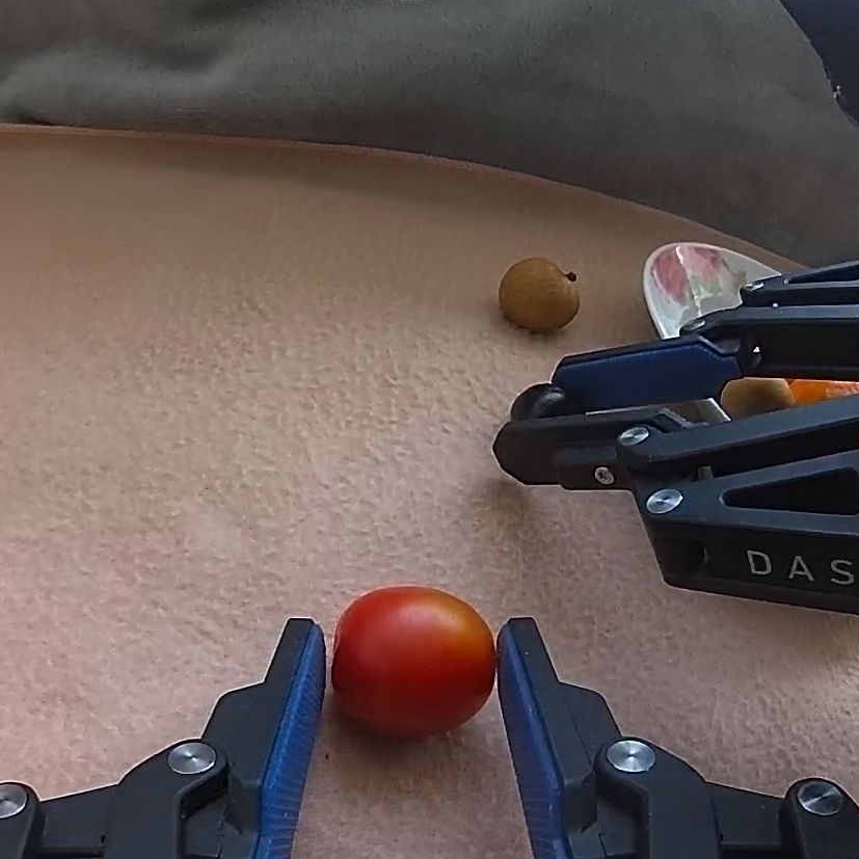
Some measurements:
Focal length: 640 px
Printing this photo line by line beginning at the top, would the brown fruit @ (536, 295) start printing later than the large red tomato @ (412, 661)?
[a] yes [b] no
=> [b] no
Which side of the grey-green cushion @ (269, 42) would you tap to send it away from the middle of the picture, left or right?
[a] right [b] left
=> [a] right
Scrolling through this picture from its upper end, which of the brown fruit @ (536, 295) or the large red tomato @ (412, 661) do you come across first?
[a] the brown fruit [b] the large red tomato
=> [a] the brown fruit
